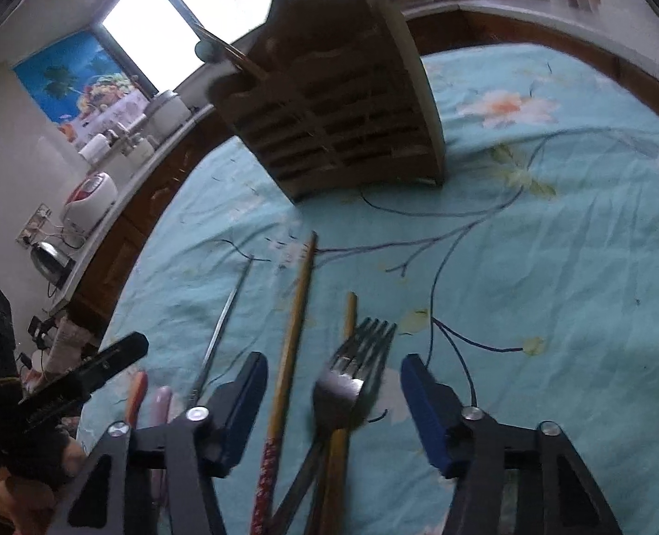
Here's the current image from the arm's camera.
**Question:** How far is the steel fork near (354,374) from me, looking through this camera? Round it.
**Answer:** The depth is 13 centimeters.

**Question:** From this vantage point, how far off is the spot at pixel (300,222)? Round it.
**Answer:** About 22 centimeters.

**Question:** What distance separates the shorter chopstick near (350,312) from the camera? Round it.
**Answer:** Depth: 15 centimeters.

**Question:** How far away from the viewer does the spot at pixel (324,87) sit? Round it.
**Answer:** It's 15 centimeters away.

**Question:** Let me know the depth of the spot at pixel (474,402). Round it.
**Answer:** Estimated at 10 centimeters.

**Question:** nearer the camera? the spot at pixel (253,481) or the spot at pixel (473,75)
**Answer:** That would be the spot at pixel (253,481).

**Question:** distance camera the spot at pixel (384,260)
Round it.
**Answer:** It's roughly 16 centimeters from the lens.

